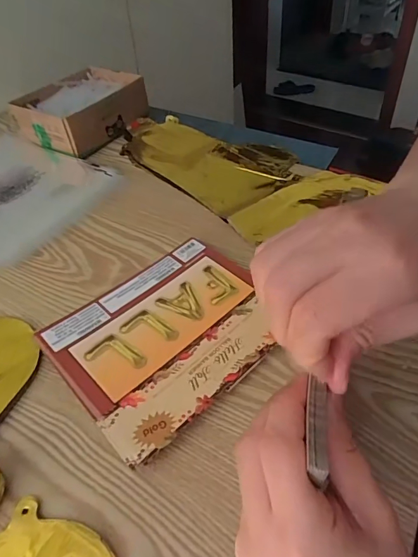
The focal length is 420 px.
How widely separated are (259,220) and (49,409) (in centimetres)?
30.5

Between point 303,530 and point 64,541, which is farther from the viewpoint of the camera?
point 64,541

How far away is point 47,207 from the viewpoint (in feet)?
1.830

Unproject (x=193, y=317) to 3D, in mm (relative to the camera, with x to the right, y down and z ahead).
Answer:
(-14, 34, 409)

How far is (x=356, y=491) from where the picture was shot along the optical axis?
179 mm

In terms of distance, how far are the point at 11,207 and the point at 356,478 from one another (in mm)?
529

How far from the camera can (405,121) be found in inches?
93.17

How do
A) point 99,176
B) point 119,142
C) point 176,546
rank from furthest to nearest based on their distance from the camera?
point 119,142, point 99,176, point 176,546

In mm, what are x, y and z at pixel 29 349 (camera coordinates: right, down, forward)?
(-166, 62, 409)

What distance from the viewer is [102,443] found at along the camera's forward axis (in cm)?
34.7

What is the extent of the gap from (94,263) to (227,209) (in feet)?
0.599

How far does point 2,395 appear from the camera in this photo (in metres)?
0.377

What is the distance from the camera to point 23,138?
670mm

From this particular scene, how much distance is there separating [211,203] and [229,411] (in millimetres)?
294

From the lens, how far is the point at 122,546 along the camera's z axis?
29.7cm

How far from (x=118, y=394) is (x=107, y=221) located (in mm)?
260

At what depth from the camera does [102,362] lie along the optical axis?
14.91 inches

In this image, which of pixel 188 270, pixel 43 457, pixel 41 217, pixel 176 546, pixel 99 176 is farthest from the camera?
pixel 99 176

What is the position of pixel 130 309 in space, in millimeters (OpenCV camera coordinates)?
(-76, 26, 420)

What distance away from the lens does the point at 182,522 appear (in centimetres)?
30.4

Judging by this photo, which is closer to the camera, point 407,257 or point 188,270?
point 407,257

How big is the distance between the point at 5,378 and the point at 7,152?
400 millimetres

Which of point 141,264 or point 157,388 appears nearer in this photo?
point 157,388
